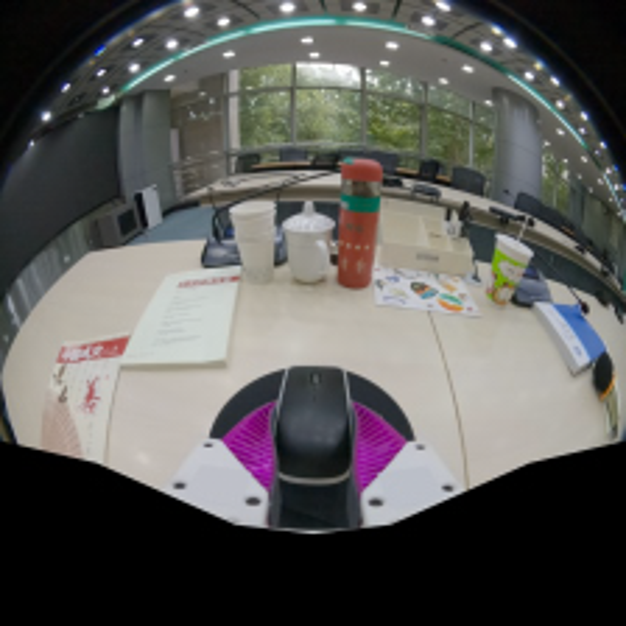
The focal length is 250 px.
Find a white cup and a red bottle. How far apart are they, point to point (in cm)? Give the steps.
White cup: at (306, 241), depth ≈ 38.5 cm
Red bottle: at (361, 224), depth ≈ 36.5 cm
Difference in the image plane ≈ 9.2 cm
Depth difference = 38.5 − 36.5 = 2.0 cm
Distance = √(difference in the image plane² + depth difference²) = √(9.2² + 2.0²) = 9.4 cm
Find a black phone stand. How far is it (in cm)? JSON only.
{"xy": [222, 247], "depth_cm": 52.2}
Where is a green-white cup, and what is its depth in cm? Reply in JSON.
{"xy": [510, 269], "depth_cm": 33.7}
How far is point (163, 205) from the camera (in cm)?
389.9
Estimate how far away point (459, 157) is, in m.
3.761
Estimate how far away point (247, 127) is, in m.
3.801
